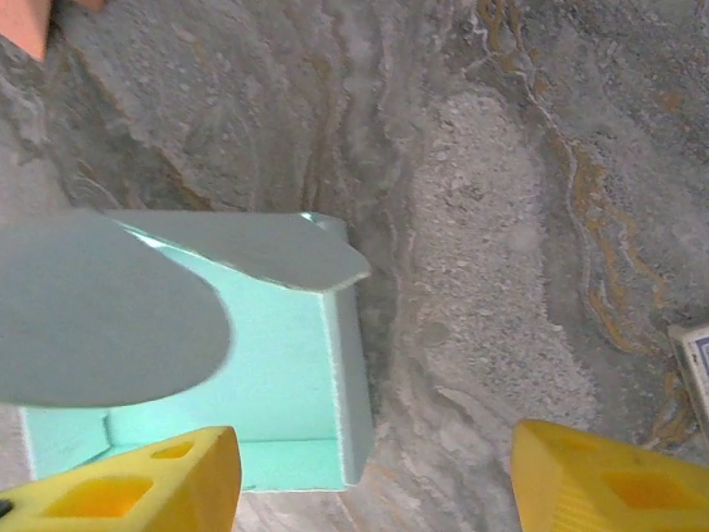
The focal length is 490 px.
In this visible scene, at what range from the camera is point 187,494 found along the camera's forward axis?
0.072 m

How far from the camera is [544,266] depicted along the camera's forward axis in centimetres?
19.9

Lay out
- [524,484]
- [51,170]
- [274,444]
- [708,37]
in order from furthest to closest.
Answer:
[51,170] > [274,444] > [708,37] > [524,484]

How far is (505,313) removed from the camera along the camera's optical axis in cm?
20.5

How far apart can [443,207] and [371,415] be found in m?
0.097

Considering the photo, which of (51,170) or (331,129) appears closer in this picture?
(331,129)

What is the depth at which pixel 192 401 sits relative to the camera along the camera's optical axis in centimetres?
24.4

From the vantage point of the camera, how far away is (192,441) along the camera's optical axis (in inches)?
3.33

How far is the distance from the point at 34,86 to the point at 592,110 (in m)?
0.269

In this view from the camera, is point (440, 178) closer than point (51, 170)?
Yes

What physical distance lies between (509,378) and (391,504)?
0.266 feet

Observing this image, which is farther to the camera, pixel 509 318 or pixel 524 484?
pixel 509 318

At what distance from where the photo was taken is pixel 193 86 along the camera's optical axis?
9.14 inches

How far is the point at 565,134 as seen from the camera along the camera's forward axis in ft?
0.628

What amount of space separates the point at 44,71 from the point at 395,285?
0.210 m

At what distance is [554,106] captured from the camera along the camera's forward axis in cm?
19.2

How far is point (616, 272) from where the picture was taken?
0.192 meters

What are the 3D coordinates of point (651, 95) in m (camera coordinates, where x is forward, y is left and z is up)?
(0.182, -0.113, 0.065)

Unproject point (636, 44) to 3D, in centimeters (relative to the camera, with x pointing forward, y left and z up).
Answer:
(18.2, -10.7, 8.4)

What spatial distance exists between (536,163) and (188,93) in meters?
0.161

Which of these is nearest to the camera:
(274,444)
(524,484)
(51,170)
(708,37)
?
(524,484)

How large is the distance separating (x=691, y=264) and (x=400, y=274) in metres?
0.114

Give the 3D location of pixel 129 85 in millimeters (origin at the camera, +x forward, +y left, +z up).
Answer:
(241, 110, 88)
